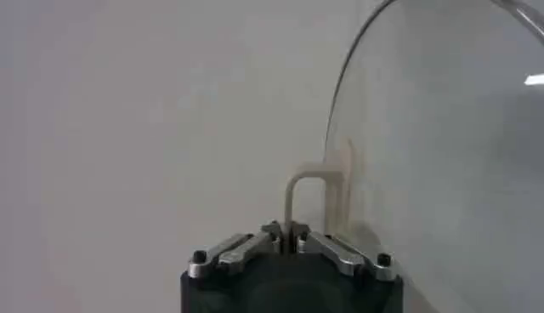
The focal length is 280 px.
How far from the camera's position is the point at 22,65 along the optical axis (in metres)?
0.564
